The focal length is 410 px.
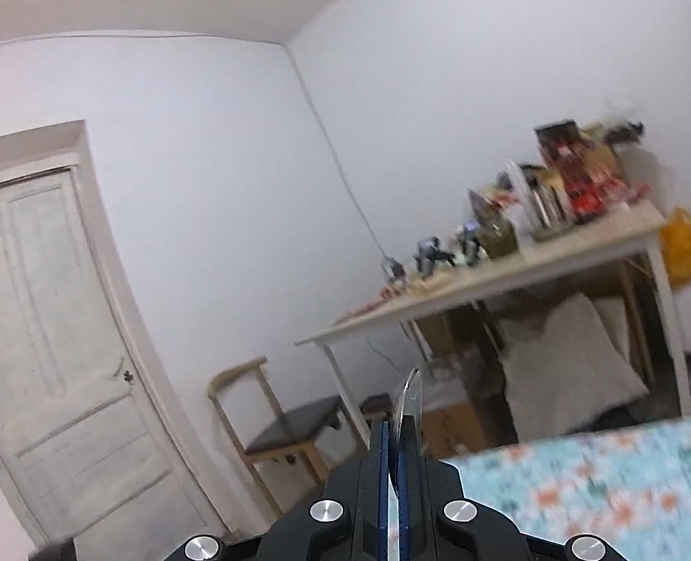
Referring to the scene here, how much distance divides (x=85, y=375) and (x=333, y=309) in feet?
4.561

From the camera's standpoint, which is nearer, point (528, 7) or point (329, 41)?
point (528, 7)

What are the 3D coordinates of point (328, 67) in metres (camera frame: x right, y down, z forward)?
(-0.162, -1.529, 2.642)

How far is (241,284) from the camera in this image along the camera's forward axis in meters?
1.938

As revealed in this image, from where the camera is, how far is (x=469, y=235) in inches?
55.80

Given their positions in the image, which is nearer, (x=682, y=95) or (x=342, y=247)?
(x=682, y=95)

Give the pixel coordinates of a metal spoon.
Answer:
(409, 404)

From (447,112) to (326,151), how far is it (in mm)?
903

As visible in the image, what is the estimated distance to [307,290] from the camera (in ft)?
7.294

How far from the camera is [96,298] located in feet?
5.326

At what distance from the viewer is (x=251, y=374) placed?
71.01 inches

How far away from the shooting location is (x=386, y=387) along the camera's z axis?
2.333 m

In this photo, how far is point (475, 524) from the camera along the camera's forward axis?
0.215 feet

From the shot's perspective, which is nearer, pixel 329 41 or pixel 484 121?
pixel 484 121

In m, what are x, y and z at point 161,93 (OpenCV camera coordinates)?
(-1.034, -1.049, 1.924)

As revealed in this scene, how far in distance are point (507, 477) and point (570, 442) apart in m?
0.100

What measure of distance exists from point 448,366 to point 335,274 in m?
1.101

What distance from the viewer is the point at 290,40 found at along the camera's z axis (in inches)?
109.46
